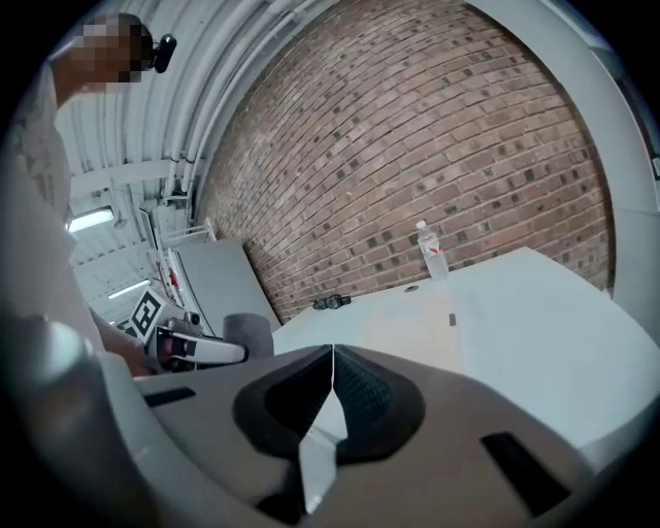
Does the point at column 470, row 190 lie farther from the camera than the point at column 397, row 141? nope
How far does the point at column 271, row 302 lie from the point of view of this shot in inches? around 52.6 inches
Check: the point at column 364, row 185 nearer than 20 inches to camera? nope
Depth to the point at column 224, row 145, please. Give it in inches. around 42.6 inches
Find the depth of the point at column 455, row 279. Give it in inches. around 18.2 inches
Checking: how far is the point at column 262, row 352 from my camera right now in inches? around 6.8 inches
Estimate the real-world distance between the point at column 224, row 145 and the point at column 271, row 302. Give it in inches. around 61.9 inches
